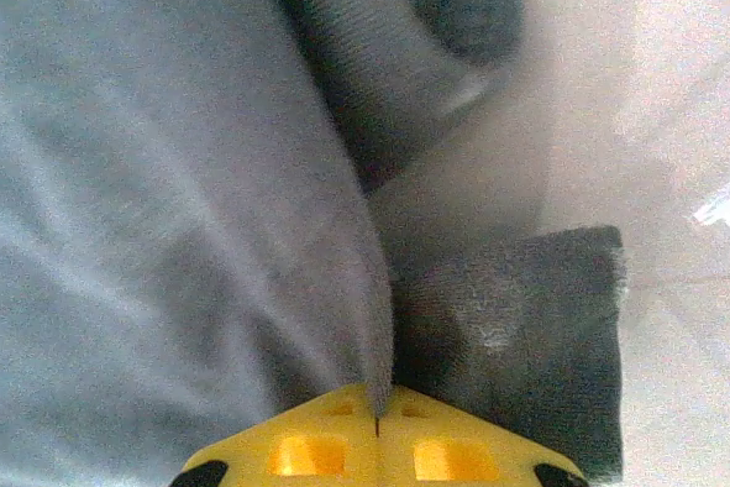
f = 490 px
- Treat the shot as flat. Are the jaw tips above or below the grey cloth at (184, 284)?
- below
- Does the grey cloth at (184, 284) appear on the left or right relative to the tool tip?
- left
